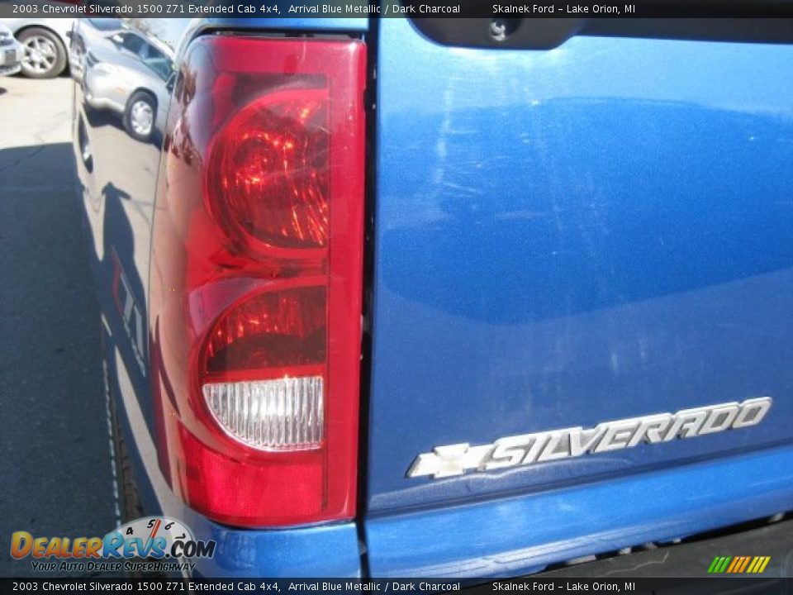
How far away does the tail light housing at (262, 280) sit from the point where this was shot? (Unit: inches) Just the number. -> 44.1
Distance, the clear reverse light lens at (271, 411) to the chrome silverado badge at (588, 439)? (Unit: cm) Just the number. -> 31.7
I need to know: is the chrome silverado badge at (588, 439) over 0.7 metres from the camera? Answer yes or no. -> Yes.
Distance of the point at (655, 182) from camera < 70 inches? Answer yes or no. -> Yes.
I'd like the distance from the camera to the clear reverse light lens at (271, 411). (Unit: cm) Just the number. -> 115.5
